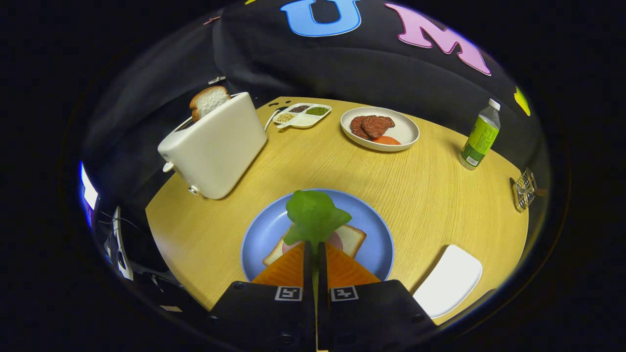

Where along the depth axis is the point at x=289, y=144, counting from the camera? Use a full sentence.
The camera sees the point at x=289, y=144 at a depth of 385 mm.

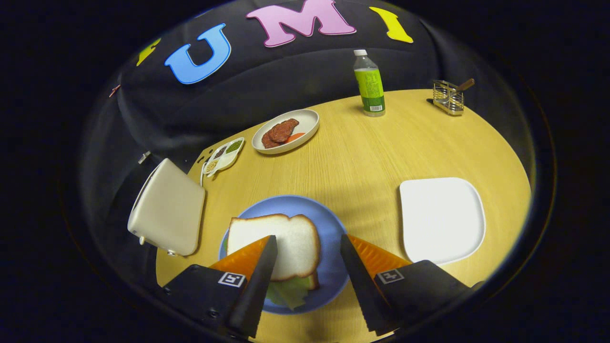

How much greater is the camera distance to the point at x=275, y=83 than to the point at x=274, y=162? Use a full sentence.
The point at x=275, y=83 is farther from the camera than the point at x=274, y=162 by 104 mm.

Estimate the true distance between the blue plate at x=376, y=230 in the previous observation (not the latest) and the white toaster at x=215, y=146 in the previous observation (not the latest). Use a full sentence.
A straight line from the blue plate at x=376, y=230 in the previous observation (not the latest) to the white toaster at x=215, y=146 in the previous observation (not the latest) would be 299 mm long.

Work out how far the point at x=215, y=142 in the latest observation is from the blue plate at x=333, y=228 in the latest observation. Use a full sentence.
Measured in 3D, the distance from the point at x=215, y=142 in the latest observation to the blue plate at x=333, y=228 in the latest observation is 759 mm.

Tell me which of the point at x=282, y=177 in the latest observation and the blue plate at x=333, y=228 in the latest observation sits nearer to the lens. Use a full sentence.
Looking at the point at x=282, y=177 in the latest observation and the blue plate at x=333, y=228 in the latest observation, what sits nearer the lens is the blue plate at x=333, y=228 in the latest observation.

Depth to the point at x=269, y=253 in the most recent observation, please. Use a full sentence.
In camera coordinates, the point at x=269, y=253 in the most recent observation has a depth of 121 mm.

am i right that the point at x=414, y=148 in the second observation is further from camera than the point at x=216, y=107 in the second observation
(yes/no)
No

